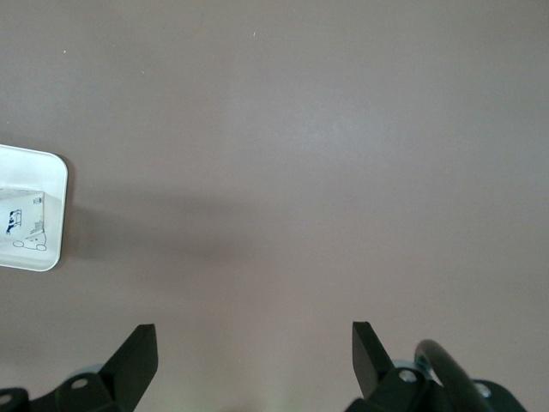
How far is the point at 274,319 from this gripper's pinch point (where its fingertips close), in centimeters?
50.8

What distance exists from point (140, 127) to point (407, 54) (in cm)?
49.2

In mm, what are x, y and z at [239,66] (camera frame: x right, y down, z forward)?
(-64, -246, 578)

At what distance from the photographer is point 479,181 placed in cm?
62.0

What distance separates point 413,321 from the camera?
2.153 feet

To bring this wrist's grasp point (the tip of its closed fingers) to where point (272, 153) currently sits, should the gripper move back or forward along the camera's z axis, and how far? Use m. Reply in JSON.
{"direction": "forward", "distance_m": 0.437}

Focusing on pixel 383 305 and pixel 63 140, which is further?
pixel 383 305

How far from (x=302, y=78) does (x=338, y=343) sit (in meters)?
0.51

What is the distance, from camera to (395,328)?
657mm

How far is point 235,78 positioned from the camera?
1.906 feet

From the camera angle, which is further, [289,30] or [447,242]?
[447,242]

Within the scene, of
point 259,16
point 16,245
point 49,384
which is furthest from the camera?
point 49,384

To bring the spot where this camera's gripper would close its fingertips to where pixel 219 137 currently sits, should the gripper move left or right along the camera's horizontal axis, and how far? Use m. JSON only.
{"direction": "left", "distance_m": 0.092}

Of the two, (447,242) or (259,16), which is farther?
(447,242)

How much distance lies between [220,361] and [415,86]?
63.9 centimetres

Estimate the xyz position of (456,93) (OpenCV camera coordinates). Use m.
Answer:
(0.326, -0.207, 0.596)

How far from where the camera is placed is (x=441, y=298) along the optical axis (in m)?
0.65

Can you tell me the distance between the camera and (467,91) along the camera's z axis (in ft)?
1.96

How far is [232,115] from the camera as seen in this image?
1.934ft

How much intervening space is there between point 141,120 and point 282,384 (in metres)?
0.57

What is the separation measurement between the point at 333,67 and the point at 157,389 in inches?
27.71

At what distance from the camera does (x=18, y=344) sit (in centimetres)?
63.8

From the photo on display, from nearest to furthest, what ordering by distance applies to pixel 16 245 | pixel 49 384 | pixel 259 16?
pixel 259 16, pixel 16 245, pixel 49 384

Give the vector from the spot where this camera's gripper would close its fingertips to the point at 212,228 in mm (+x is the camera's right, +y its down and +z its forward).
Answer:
(-109, -20, 454)

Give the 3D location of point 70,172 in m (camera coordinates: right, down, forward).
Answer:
(-0.372, -0.064, 0.594)

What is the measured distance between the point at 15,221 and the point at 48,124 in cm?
17.7

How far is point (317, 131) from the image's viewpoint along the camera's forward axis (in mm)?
598
